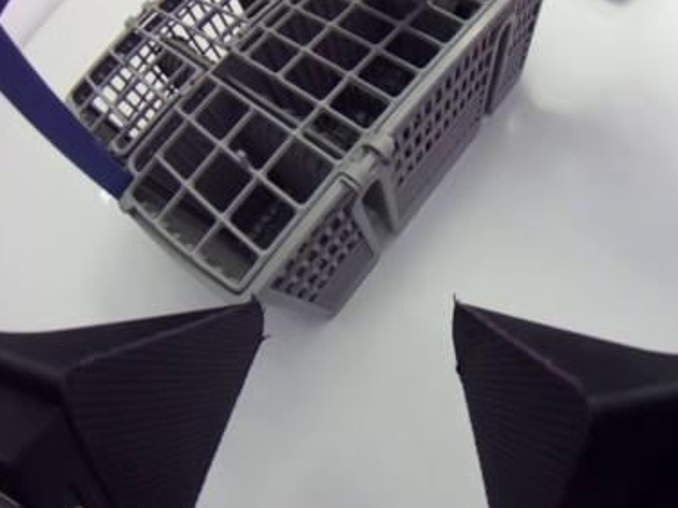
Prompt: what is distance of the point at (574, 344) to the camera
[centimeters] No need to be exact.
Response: 6

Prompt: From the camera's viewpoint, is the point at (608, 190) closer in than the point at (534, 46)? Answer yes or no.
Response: yes

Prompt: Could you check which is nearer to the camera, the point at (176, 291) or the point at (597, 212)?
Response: point at (597, 212)

